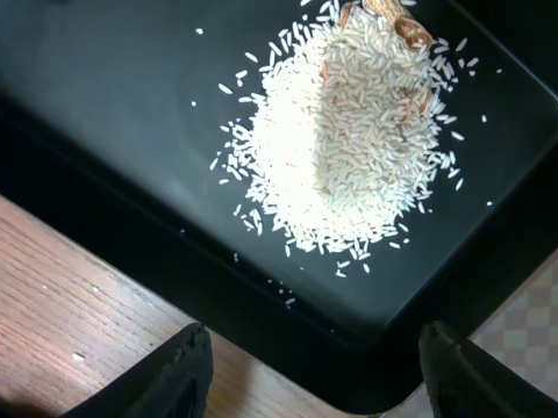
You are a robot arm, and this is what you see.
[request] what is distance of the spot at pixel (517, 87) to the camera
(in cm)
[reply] 17
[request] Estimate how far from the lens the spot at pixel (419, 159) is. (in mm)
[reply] 176
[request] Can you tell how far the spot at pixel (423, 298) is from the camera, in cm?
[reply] 20
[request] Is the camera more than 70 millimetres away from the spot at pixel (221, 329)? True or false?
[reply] true
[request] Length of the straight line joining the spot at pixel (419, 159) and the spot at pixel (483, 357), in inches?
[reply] 5
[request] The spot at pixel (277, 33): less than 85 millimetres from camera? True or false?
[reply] false
